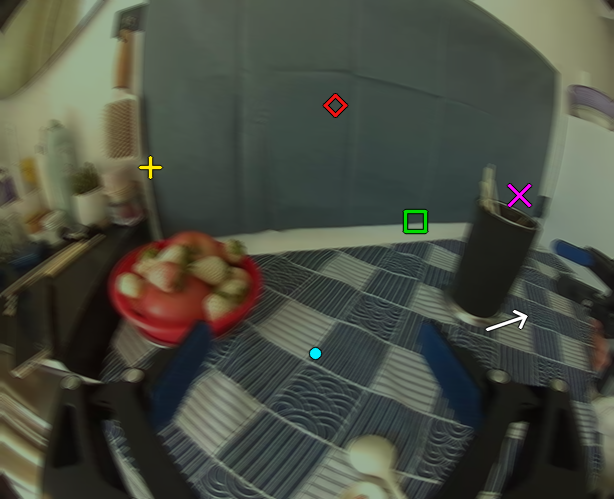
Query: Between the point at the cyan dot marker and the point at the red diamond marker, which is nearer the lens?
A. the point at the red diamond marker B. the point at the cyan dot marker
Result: B. the point at the cyan dot marker
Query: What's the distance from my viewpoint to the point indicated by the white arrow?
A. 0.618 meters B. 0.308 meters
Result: B. 0.308 meters
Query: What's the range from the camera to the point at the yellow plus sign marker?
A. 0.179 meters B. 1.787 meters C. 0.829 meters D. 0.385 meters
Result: D. 0.385 meters
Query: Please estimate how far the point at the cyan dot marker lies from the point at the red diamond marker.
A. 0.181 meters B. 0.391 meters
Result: B. 0.391 meters
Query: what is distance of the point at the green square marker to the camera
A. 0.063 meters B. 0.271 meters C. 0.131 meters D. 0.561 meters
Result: D. 0.561 meters
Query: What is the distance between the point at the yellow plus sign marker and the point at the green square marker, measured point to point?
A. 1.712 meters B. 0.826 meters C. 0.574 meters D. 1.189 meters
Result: C. 0.574 meters
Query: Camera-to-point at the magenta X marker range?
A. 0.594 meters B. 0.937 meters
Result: A. 0.594 meters
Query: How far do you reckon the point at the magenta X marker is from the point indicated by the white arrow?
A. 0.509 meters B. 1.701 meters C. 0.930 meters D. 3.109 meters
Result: A. 0.509 meters
